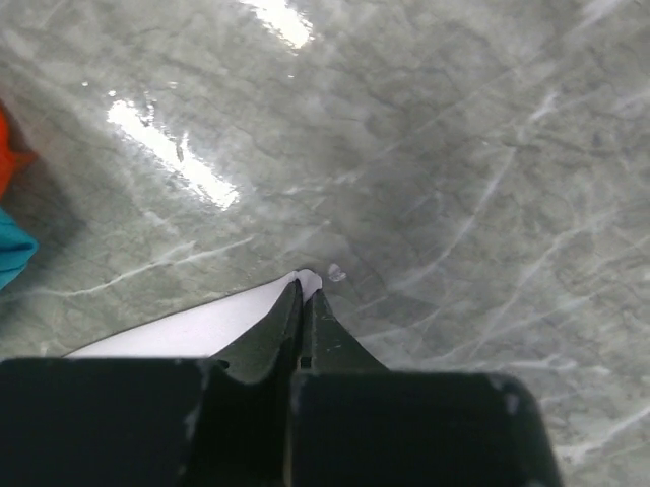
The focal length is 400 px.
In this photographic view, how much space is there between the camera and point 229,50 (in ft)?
0.398

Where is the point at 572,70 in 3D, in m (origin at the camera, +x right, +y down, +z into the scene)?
(0.077, -0.054, 0.121)

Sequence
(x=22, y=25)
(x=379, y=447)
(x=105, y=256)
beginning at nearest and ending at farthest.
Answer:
(x=379, y=447) < (x=22, y=25) < (x=105, y=256)

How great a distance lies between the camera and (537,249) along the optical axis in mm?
144

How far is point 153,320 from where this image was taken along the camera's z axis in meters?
0.160

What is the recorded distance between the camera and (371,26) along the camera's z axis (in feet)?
0.387

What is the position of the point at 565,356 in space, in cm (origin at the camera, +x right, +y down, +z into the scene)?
(9.9, 4.6, 16.2)

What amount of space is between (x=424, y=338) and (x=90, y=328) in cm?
13.7

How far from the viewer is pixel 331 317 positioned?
108 millimetres

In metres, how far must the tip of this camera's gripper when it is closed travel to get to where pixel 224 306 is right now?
0.034

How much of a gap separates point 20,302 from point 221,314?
82 millimetres

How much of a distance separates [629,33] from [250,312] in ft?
0.508

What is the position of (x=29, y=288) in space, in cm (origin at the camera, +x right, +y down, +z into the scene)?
(-11.6, 1.7, 15.6)

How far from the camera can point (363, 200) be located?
0.455 ft

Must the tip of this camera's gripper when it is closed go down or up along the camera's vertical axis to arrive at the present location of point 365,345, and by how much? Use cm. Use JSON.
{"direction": "down", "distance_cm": 2.3}

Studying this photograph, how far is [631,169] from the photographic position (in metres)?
0.132

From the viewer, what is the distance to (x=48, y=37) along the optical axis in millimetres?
121

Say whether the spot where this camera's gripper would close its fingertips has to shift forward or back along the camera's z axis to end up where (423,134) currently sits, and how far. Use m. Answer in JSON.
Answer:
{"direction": "back", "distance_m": 0.020}

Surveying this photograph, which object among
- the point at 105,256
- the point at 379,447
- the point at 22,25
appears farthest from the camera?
the point at 105,256

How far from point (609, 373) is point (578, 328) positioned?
0.096 feet

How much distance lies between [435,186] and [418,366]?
0.077 metres

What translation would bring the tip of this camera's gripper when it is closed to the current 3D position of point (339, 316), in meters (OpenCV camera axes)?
(0.012, 0.010, 0.008)

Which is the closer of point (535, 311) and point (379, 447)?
point (379, 447)

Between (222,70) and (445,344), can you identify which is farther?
(445,344)

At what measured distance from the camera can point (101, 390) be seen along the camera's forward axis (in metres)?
0.032

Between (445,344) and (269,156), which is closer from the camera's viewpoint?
(269,156)
